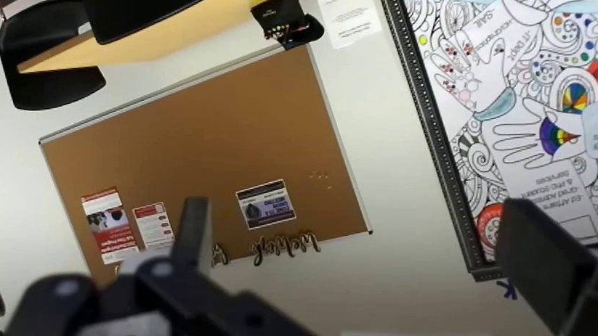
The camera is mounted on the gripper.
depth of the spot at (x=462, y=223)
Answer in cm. 237.3 cm.
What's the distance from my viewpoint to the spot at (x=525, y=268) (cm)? 15.0 cm.
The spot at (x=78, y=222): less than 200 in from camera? Yes.
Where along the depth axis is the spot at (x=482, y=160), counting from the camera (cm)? 230.9 cm.
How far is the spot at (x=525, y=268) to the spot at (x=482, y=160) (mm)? 2271 mm.
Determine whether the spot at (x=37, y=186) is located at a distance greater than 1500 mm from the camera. Yes.
